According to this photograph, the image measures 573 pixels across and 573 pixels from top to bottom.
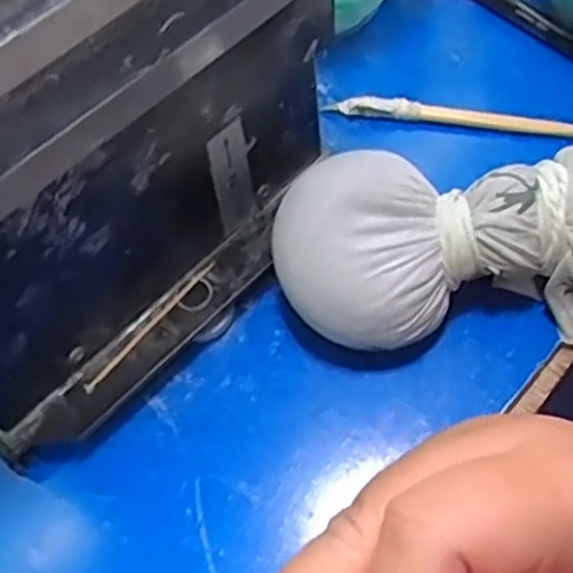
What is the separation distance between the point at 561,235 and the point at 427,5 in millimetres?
161

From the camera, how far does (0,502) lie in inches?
10.52

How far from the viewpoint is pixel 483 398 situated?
0.266m

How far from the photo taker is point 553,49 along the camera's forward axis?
13.43 inches

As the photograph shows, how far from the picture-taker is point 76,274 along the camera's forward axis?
235mm

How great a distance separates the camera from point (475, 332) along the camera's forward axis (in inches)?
10.99

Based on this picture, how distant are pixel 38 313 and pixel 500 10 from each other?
0.242 metres

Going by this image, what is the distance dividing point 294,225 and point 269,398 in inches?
2.44

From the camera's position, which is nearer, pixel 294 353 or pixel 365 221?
pixel 365 221

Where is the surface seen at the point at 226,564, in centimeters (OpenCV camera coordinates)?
(-1.8, 8.6, 24.9)

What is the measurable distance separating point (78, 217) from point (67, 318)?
0.137 feet

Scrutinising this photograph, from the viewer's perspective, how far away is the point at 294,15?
23.0 cm

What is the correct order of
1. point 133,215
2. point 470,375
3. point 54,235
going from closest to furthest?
1. point 54,235
2. point 133,215
3. point 470,375

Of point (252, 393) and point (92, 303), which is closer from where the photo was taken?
point (92, 303)

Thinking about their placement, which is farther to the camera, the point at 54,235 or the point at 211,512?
the point at 211,512

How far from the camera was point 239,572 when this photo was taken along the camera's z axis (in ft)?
0.811

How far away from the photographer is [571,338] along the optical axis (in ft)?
0.895

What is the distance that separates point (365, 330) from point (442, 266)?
0.033 m

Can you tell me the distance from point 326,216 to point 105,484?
0.114 meters

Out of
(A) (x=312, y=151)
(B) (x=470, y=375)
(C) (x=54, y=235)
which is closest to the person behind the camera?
(C) (x=54, y=235)

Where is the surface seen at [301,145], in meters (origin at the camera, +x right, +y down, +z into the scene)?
(0.006, -0.051, 0.288)

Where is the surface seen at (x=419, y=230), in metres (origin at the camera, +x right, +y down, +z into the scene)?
(0.043, -0.018, 0.254)

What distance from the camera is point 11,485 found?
268 millimetres
